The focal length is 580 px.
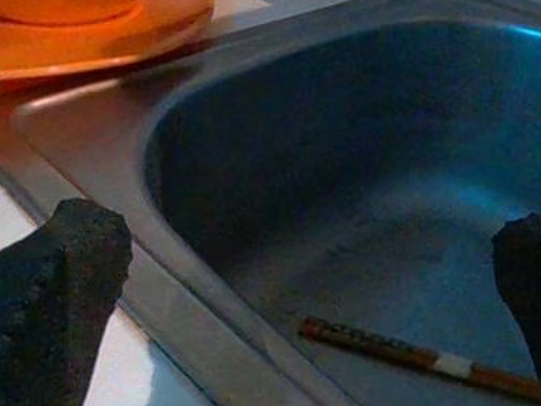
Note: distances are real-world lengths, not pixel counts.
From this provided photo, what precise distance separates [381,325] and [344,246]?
0.071m

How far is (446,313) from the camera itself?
40.2 centimetres

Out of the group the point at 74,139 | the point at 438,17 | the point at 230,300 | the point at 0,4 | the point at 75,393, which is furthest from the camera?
the point at 438,17

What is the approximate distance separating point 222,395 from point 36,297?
86 mm

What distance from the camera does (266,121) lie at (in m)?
0.352

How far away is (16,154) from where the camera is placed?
23.3 centimetres

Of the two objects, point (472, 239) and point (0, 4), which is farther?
point (472, 239)

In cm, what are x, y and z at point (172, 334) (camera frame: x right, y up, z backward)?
(-2.7, -3.6, -16.1)

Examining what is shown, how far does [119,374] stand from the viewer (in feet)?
0.497

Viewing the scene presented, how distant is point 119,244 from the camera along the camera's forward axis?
98 millimetres

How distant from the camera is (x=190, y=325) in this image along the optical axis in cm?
16.3

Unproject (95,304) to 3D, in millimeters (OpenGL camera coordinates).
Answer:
(-27, -16, -89)

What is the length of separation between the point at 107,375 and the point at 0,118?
152 millimetres

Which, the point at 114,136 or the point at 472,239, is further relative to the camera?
the point at 472,239

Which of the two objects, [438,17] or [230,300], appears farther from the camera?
[438,17]

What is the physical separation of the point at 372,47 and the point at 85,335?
0.348 metres

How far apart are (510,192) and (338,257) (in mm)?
146

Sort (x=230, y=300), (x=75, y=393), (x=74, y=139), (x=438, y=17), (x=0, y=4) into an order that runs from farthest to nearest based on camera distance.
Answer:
(x=438, y=17) > (x=0, y=4) > (x=74, y=139) > (x=230, y=300) > (x=75, y=393)

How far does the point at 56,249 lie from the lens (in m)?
0.078

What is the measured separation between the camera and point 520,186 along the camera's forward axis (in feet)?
1.441

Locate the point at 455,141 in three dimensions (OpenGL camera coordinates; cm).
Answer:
(14.6, 4.9, -44.6)

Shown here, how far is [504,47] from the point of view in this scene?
16.01 inches

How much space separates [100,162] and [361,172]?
25.1 cm
